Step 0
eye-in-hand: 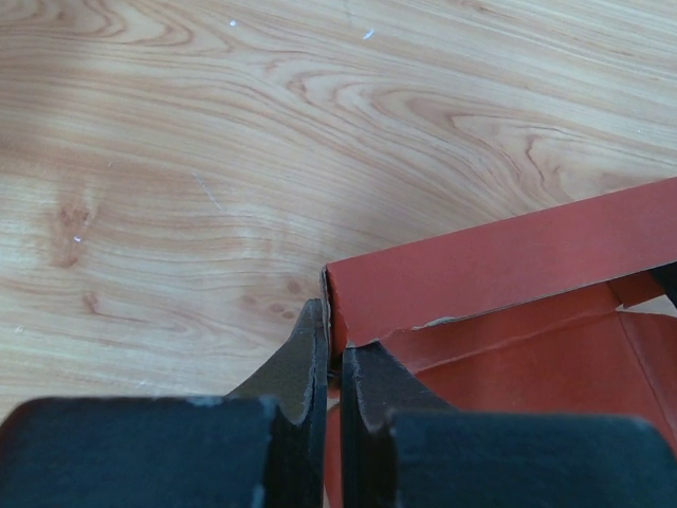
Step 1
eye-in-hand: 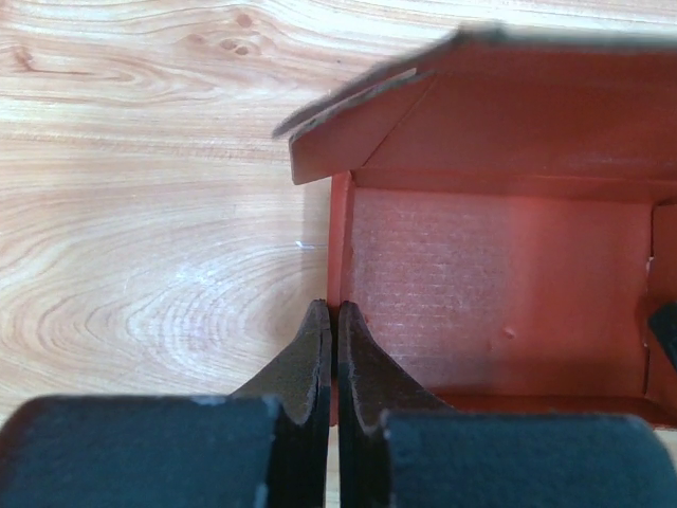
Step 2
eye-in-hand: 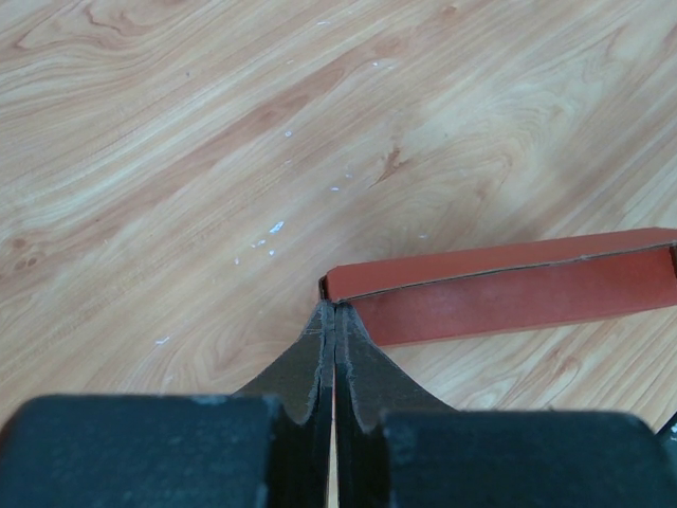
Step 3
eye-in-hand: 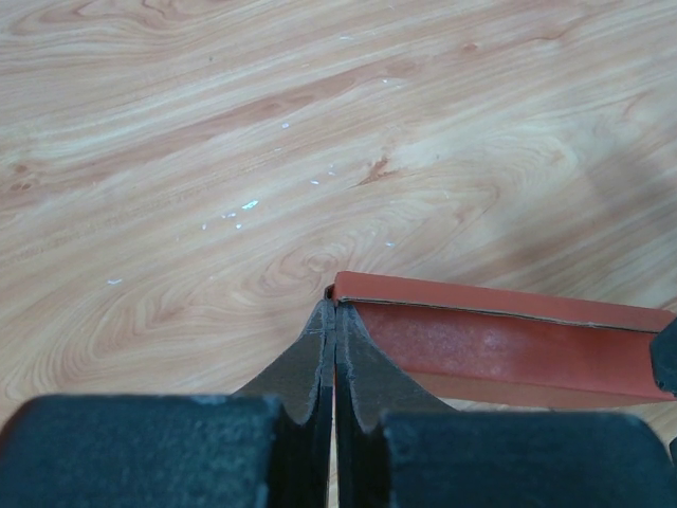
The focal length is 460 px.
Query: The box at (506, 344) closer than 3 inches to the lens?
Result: no
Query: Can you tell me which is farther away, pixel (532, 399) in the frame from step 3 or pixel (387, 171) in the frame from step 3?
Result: pixel (387, 171) in the frame from step 3
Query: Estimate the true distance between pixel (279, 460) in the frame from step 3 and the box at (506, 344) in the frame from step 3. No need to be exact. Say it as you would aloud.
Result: five inches
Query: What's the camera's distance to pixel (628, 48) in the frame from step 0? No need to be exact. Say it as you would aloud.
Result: ten inches
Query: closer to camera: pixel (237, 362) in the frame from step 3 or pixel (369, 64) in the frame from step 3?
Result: pixel (237, 362) in the frame from step 3
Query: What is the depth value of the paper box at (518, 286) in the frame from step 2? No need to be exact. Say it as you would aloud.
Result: six inches
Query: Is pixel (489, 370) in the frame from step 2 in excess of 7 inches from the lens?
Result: yes
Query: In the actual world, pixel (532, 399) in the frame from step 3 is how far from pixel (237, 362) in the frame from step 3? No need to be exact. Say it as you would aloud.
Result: five inches
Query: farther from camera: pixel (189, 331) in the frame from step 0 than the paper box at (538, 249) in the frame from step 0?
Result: yes
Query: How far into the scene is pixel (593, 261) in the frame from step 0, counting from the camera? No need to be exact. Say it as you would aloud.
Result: four inches
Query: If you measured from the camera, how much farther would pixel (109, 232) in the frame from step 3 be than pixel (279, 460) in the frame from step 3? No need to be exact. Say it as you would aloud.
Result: eight inches
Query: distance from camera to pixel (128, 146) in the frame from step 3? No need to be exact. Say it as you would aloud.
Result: ten inches
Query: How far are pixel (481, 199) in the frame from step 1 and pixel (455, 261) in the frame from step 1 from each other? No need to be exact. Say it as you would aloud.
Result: one inch
